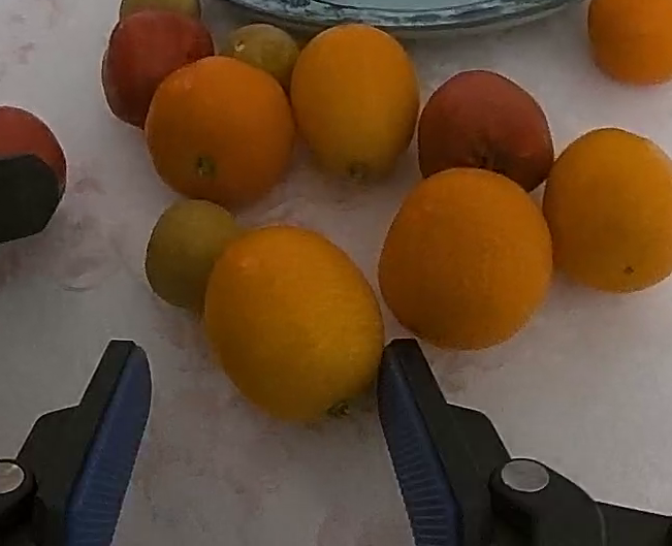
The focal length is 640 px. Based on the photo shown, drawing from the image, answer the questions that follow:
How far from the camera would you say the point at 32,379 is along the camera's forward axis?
141mm

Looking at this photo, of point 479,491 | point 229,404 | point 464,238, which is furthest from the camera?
point 229,404

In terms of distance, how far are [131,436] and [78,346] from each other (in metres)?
0.052

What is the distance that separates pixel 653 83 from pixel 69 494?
0.166m

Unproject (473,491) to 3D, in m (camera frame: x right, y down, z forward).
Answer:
(0.019, 0.029, 0.081)

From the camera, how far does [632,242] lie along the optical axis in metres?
0.117

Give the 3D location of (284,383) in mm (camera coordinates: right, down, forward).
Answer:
(-9, 19, 111)

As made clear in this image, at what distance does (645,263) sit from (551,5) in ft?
0.264

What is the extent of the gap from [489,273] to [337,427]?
4.5cm

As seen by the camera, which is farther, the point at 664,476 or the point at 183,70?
the point at 183,70

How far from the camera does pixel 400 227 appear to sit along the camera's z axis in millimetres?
118

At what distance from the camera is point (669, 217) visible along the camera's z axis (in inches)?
4.52

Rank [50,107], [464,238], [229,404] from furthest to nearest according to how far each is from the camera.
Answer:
[50,107]
[229,404]
[464,238]

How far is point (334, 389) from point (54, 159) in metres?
0.090

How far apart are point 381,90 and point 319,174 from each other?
0.098 feet

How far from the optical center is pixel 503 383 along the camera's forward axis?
130 mm

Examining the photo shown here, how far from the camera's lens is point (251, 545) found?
0.120 meters

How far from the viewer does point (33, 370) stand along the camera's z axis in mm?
142

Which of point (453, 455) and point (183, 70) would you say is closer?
point (453, 455)

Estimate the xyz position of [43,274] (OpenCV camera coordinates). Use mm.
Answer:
(-76, 2, 155)

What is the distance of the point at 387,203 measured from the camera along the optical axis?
154mm

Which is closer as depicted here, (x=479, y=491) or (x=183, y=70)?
(x=479, y=491)

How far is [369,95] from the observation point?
13.9cm
